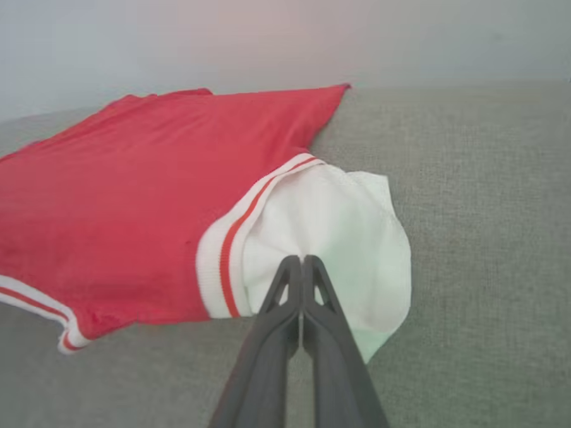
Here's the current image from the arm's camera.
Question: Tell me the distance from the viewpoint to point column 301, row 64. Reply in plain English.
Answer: The camera sees point column 301, row 64 at a depth of 468 mm.

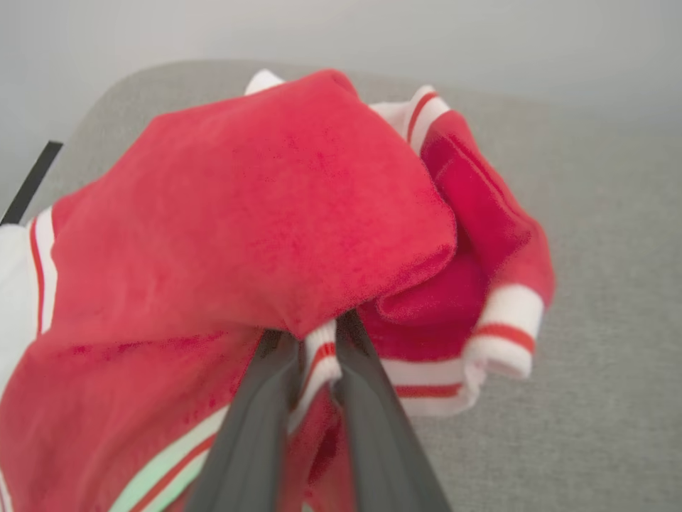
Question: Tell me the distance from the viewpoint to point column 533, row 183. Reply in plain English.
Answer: The camera sees point column 533, row 183 at a depth of 243 mm.

